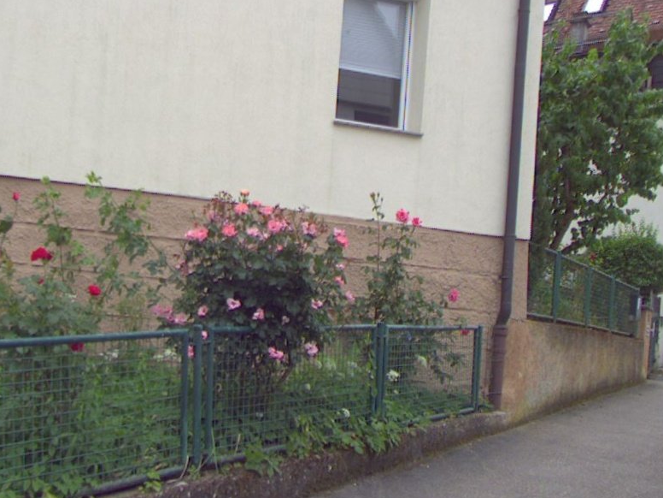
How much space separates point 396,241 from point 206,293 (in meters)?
2.90

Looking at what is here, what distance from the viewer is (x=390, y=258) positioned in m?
6.97

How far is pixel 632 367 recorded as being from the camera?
1323cm

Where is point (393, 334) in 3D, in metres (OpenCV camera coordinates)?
(0.44, 0.61, 6.38)

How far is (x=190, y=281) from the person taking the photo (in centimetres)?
506

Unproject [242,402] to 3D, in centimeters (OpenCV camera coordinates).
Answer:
(-57, 94, 538)

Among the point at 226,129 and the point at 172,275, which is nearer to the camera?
the point at 172,275

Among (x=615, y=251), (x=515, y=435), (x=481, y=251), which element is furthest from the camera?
(x=615, y=251)

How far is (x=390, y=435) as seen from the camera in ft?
20.1

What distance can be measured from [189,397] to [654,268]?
1522cm

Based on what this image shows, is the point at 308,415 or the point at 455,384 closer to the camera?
the point at 308,415

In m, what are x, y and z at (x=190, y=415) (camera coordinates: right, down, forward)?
(-0.86, 0.98, 5.11)

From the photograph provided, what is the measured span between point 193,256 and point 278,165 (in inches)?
110

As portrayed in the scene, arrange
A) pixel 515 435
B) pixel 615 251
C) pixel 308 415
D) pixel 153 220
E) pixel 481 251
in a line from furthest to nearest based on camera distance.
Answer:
pixel 615 251 > pixel 481 251 > pixel 515 435 > pixel 153 220 > pixel 308 415

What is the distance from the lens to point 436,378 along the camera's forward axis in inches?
321

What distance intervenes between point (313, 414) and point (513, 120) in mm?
4272

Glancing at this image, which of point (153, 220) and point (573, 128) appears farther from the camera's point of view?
point (573, 128)

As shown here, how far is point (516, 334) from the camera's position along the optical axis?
8.63 m

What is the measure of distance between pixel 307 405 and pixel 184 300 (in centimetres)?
108

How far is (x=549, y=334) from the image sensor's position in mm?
9282

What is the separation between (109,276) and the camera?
6.23m

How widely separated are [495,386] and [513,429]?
423 millimetres

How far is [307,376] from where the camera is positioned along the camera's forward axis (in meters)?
5.92
